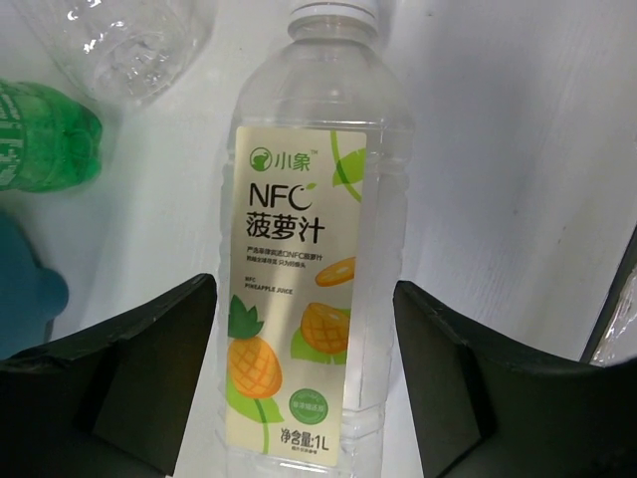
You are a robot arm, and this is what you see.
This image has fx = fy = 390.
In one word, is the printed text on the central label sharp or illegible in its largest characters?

Sharp

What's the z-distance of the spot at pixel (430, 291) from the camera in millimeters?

228 millimeters

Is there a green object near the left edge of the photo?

Yes, a green object is visible near the left edge.

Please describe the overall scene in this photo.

A clear plastic bottle with a pineapple juice label rests on a pale surface between two dark gripper fingers. Part of another clear plastic container, a green bottle and a blue object appear along the left side. A dark-edged item is partly visible at the right edge.

